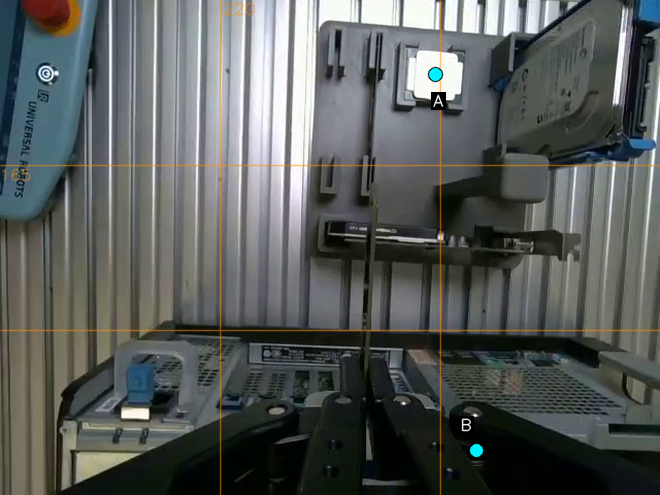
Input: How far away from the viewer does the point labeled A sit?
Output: Approx. 14 inches.
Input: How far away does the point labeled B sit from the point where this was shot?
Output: Approx. 4 inches.
